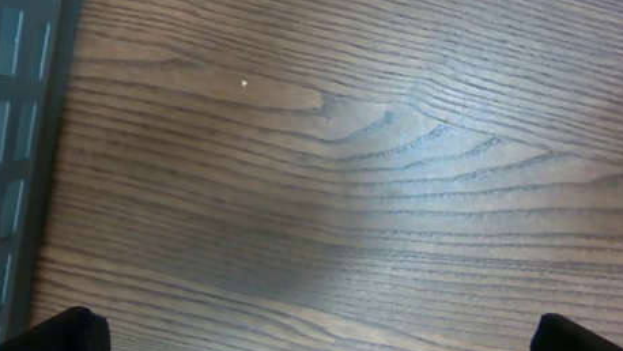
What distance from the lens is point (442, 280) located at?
0.256 m

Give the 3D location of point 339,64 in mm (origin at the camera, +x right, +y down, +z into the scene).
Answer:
(15, -61, 244)

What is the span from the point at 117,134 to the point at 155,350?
0.129 meters

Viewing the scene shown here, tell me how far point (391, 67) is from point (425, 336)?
15.7 centimetres

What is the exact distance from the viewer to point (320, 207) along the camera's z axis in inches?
9.92

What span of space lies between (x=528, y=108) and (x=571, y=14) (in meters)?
0.055

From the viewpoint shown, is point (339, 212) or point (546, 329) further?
point (339, 212)

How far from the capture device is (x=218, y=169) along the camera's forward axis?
0.250 meters

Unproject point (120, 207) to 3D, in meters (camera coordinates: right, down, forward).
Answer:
(-0.110, 0.018, 0.253)

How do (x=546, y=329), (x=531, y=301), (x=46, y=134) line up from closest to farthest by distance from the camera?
(x=546, y=329)
(x=46, y=134)
(x=531, y=301)

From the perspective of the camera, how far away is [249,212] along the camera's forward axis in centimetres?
25.3

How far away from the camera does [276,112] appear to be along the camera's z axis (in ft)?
0.810

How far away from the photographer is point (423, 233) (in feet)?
0.830

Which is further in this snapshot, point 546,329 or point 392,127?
point 392,127

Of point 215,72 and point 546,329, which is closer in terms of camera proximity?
point 546,329

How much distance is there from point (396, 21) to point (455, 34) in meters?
0.033

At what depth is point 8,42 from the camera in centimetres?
17.4

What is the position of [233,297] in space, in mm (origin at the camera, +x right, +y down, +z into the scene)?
(-46, 71, 258)

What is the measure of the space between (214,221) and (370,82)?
0.118 m

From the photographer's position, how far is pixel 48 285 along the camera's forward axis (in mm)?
259

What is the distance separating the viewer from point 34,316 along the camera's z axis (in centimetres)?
26.1

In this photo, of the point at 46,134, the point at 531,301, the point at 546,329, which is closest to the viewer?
the point at 546,329

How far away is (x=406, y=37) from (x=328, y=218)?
0.358 ft
